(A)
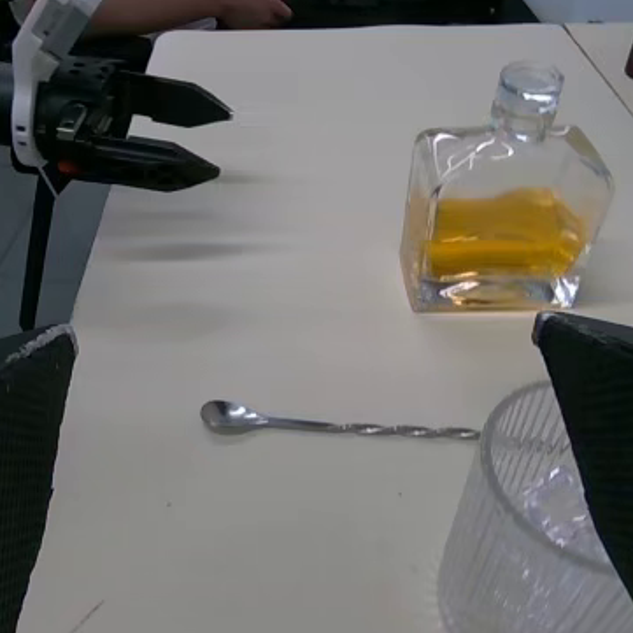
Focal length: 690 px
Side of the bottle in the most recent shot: right.
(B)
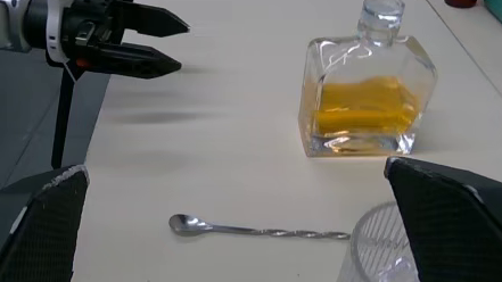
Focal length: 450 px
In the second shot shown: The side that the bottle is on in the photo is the right.
